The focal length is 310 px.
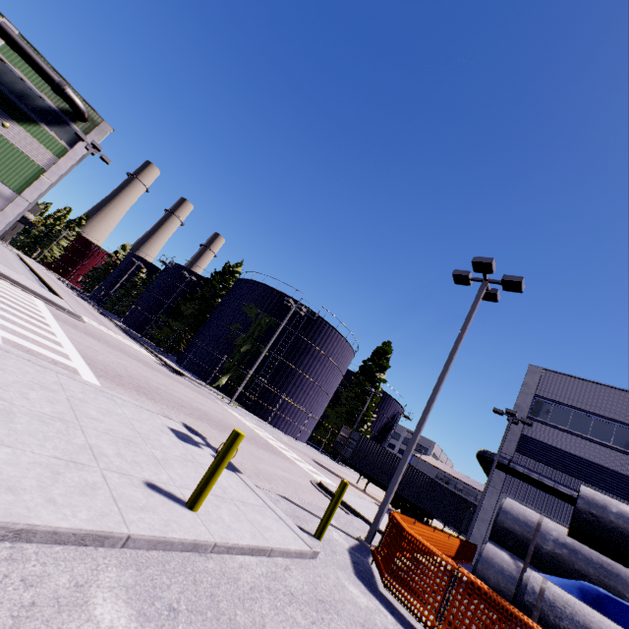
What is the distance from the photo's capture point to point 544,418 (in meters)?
23.3

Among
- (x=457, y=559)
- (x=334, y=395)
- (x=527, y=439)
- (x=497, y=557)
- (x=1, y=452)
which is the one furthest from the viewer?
(x=334, y=395)

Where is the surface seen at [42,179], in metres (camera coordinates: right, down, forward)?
(-23.33, -11.60, 27.00)

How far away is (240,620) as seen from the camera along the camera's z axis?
3.20 meters

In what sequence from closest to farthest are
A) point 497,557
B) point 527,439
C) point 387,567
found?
point 387,567
point 497,557
point 527,439

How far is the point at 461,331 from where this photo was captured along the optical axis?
1130 centimetres

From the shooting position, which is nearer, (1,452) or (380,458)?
(1,452)

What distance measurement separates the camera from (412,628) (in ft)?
18.2

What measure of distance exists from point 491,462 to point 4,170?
43.7 meters

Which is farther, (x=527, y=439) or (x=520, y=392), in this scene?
(x=520, y=392)

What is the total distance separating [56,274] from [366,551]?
9447cm

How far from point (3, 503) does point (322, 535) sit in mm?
6247

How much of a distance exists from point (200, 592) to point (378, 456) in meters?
24.5

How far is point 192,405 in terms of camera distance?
1497cm

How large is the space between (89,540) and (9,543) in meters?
0.62

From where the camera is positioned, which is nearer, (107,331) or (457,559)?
(457,559)

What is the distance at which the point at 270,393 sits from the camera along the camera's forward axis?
31578 mm

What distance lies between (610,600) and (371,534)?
228 inches

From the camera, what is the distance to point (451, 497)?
85.2 ft

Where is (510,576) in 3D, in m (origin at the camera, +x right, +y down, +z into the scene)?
(6.39, 8.54, 10.25)

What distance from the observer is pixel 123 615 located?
2.48 m

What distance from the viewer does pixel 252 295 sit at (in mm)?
35062

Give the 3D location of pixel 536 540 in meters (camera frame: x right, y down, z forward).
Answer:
(7.77, 7.91, 11.02)
